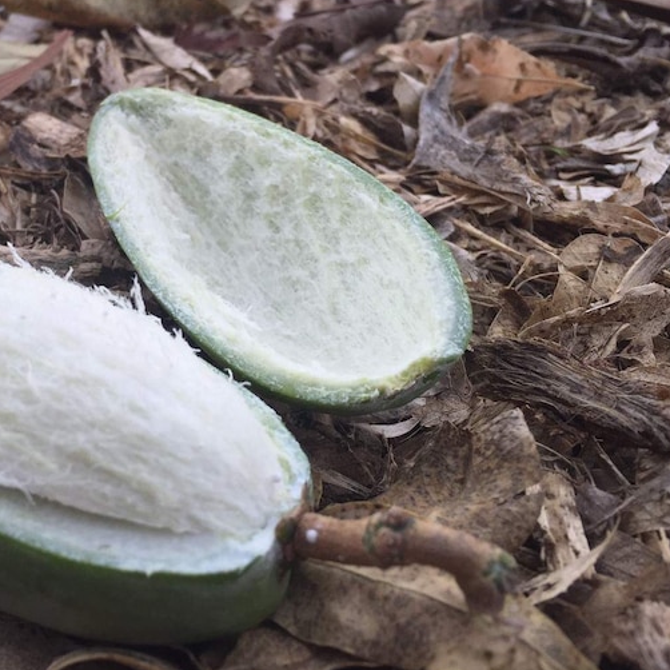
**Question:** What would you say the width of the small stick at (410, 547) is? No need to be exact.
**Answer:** 1 centimeter.

